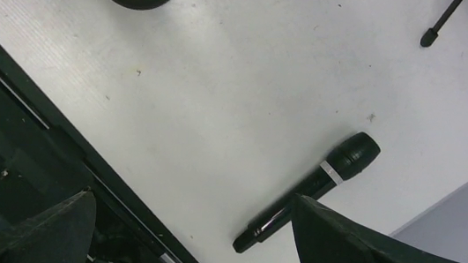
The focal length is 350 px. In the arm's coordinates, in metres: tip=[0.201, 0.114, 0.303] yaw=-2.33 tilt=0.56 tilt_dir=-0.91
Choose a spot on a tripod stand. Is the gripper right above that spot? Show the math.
Tripod stand: at (427, 41)
Going straight down, the gripper lands at: (174, 96)
Offset right in the picture ≈ 0.319 m
Offset up in the picture ≈ 0.072 m
Picture right, in the arm's axes = (cos(yaw), sin(yaw)) = (cos(-2.33), sin(-2.33)) = (-0.688, -0.725)
Picture up, in the arm's axes = (-sin(yaw), cos(yaw)) = (0.725, -0.688)
Move = offset right · picture right + offset up · picture up = 0.319 · (-0.688, -0.725) + 0.072 · (0.725, -0.688) = (-0.167, -0.281) m
Goal = tip + move = (0.201, 0.114) + (-0.167, -0.281) = (0.034, -0.167) m
Distance to move = √((-0.167)² + (-0.281)²) = 0.327 m
Lined up (within 0.02 m)? 0.327 ≥ 0.02, so no
